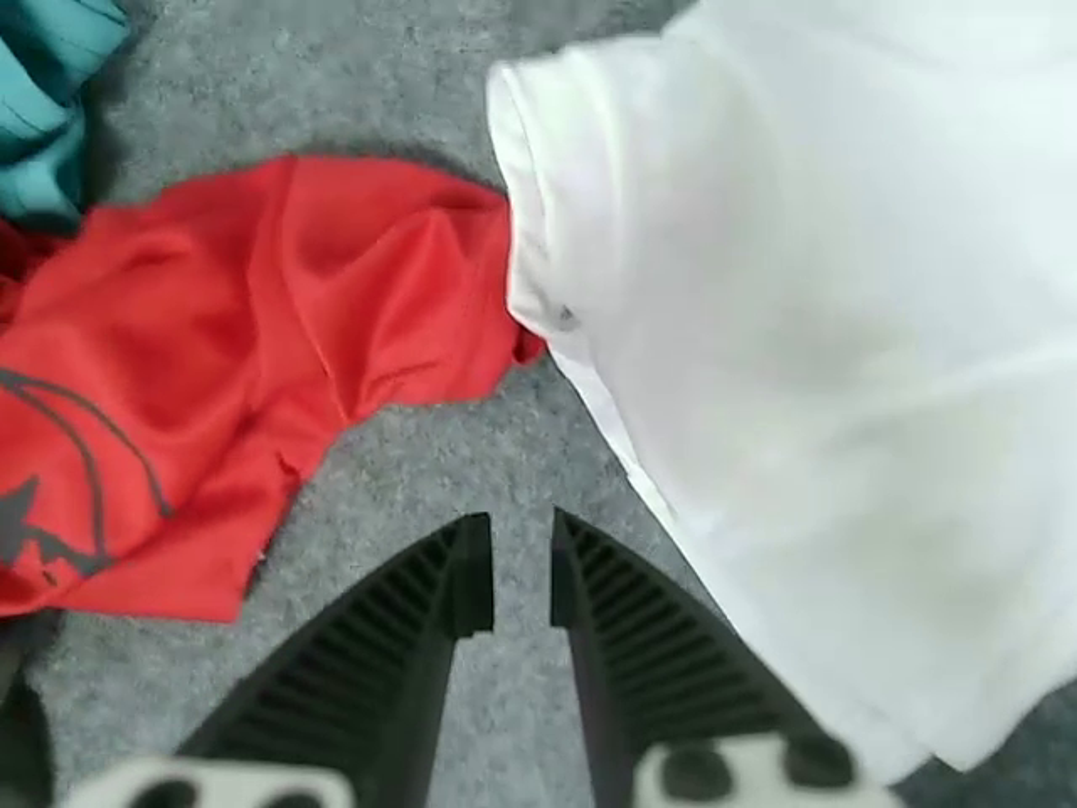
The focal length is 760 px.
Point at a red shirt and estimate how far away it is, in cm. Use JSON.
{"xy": [236, 388], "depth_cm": 18.9}
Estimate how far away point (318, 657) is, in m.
0.094
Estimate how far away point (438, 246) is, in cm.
20.0
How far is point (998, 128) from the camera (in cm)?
20.2
